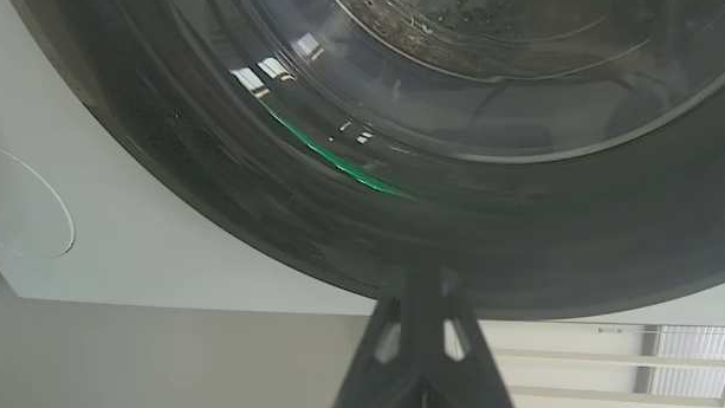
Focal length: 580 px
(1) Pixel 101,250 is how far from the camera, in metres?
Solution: ~0.470 metres
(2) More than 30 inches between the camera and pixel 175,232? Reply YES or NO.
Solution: NO
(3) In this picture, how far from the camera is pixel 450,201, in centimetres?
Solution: ~31.9 centimetres
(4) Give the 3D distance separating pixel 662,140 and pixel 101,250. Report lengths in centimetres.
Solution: ~40.6 centimetres
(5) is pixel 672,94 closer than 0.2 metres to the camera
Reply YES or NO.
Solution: NO
